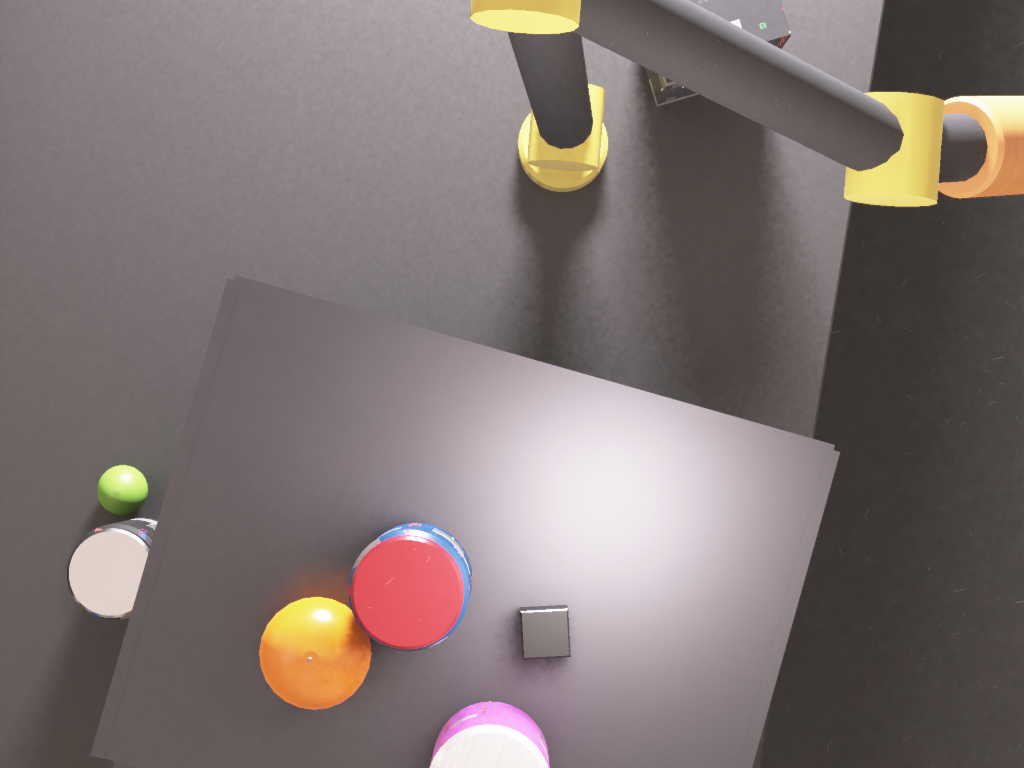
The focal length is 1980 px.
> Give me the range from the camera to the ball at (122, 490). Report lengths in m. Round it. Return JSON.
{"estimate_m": 1.7}
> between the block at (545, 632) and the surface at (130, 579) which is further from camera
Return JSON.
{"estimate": "surface at (130, 579)"}
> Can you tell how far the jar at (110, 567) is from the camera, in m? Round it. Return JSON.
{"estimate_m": 1.6}
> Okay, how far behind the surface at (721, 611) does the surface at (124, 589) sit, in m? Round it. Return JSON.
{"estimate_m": 0.3}
